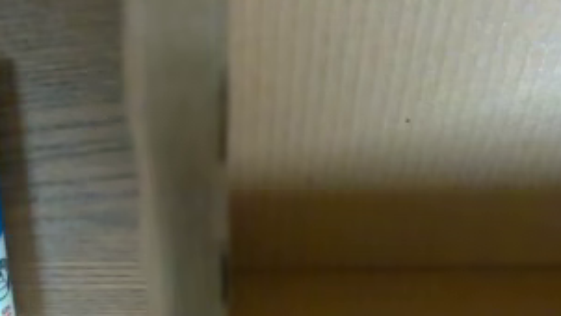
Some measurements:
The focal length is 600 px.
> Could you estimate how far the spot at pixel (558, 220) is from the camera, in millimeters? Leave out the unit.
177
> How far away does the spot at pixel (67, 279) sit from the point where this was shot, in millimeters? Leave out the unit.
177
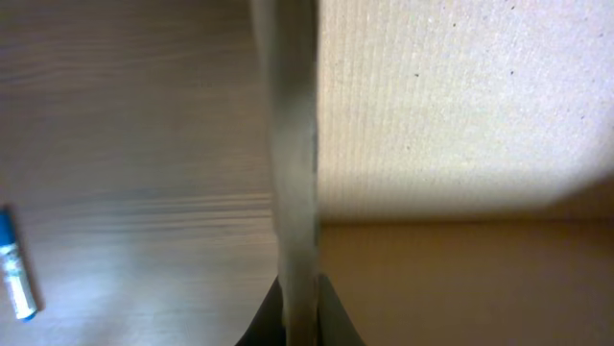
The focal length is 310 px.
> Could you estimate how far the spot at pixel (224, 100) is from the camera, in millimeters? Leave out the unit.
313
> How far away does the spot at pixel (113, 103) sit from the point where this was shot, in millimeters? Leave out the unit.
322
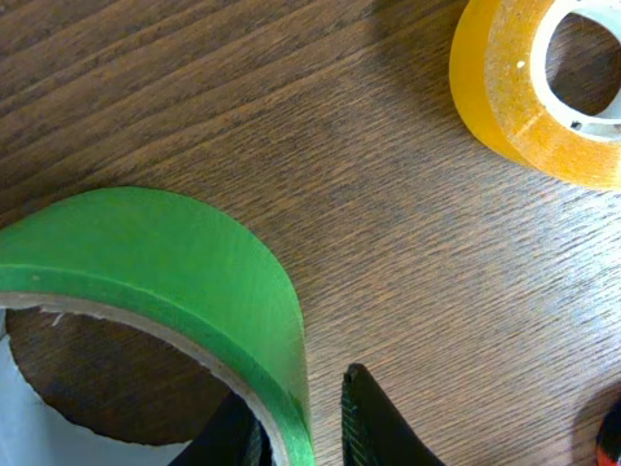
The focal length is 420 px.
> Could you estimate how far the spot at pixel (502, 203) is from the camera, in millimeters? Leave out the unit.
112
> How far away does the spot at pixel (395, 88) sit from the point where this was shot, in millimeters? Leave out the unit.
102
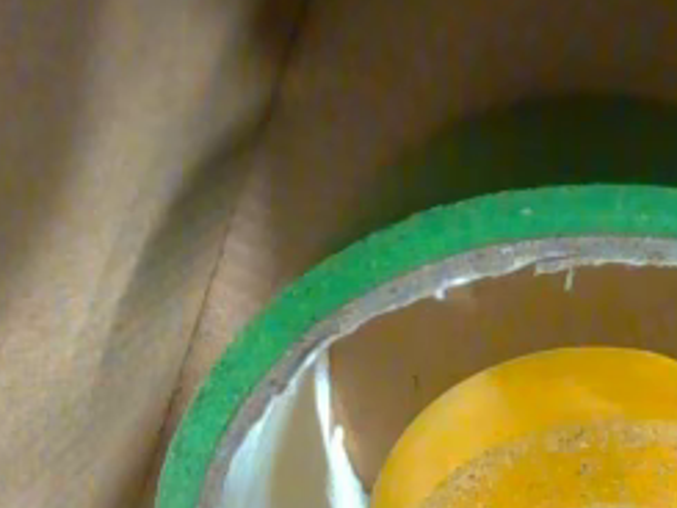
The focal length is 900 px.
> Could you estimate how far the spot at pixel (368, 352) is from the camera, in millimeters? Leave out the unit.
136
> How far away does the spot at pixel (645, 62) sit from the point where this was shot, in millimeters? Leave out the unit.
113
